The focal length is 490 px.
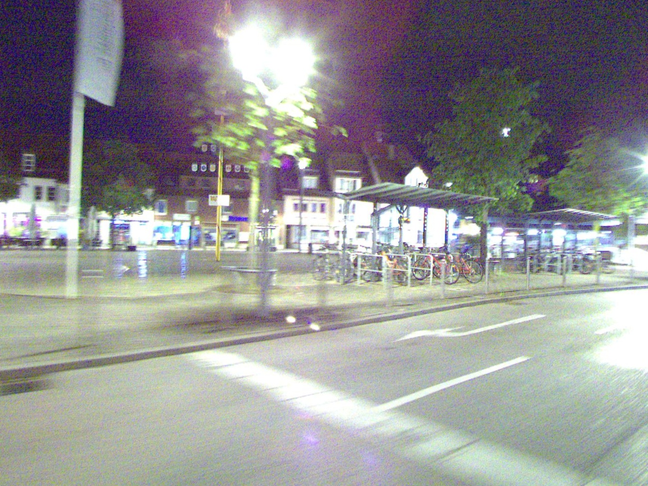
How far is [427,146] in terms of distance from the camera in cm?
1976

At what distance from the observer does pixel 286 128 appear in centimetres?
1093

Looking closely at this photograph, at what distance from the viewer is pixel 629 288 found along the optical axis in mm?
15542

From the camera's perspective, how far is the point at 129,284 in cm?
1161

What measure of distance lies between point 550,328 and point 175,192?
165ft

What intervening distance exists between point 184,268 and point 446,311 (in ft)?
33.7

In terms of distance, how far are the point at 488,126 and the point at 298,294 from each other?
10.1 metres

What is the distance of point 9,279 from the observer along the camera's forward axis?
503 inches

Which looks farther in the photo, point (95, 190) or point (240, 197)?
point (240, 197)

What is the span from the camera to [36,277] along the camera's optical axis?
13.4 metres

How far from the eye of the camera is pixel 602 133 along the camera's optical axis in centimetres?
2480

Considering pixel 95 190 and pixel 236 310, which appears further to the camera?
pixel 95 190

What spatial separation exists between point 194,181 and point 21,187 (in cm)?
1781

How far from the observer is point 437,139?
19108 mm

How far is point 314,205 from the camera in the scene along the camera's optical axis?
5918 centimetres

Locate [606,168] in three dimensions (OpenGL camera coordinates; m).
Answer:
(14.16, 3.63, -25.10)

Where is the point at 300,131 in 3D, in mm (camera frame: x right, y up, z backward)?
(-560, 2569, -11577)

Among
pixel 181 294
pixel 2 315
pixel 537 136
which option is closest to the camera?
pixel 2 315

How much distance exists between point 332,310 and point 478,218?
37.2 feet

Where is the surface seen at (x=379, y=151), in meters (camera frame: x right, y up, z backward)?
(7.48, 12.03, -66.05)

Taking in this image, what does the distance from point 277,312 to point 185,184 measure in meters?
49.3

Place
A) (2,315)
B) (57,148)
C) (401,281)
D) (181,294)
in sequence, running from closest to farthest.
(2,315) → (181,294) → (401,281) → (57,148)

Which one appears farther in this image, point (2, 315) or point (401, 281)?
point (401, 281)
